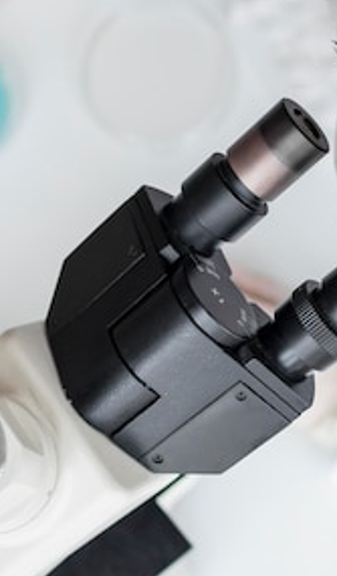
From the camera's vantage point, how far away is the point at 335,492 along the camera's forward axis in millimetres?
967

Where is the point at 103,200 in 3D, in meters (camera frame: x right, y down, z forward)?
(-0.05, -0.06, 0.97)

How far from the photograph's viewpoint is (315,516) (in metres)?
0.96

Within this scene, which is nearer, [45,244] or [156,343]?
[156,343]

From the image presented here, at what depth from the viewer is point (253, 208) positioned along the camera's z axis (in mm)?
643

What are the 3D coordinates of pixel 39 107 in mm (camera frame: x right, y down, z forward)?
(-96, -134, 986)

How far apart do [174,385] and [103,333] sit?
0.15ft

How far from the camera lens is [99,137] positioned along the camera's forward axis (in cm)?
98

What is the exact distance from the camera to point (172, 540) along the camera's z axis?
0.81m

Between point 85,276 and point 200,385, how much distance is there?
84mm

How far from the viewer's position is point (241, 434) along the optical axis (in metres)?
0.68

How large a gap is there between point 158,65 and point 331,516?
14.5 inches

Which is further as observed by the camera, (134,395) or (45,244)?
(45,244)

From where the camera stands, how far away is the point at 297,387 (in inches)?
26.0

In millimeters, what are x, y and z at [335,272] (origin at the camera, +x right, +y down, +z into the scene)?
(84, -8, 647)

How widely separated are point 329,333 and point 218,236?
0.24 ft

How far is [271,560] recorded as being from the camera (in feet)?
3.13

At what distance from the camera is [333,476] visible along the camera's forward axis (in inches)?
37.8

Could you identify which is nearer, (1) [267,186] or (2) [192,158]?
(1) [267,186]

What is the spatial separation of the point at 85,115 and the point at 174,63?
0.08 m

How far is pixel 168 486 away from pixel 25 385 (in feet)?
0.42
